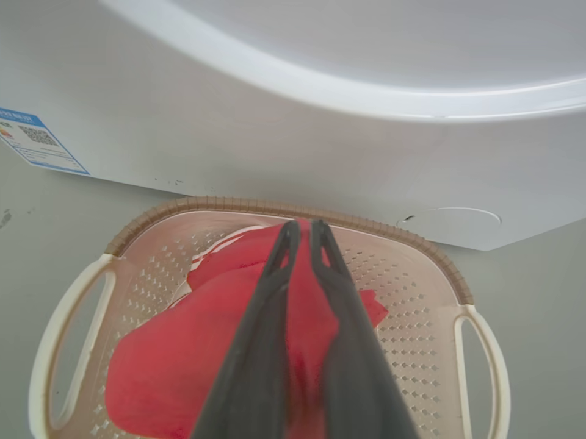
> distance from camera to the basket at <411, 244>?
270mm
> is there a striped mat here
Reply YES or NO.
NO
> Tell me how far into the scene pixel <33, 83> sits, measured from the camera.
230mm
